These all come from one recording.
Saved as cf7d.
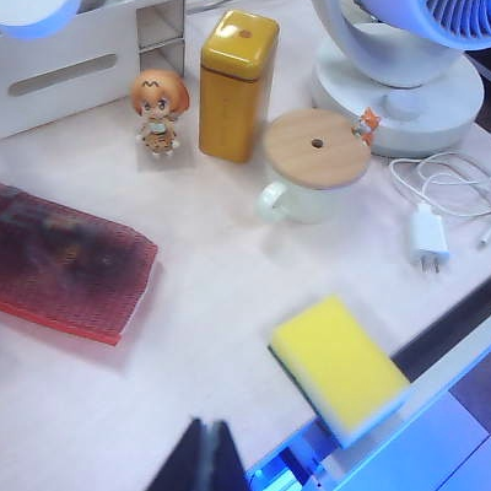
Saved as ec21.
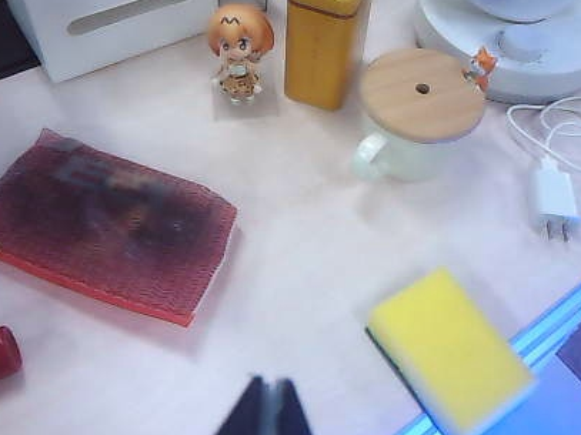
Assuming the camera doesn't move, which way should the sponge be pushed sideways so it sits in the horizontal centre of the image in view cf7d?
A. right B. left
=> B. left
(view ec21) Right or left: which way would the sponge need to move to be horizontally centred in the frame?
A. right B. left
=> B. left
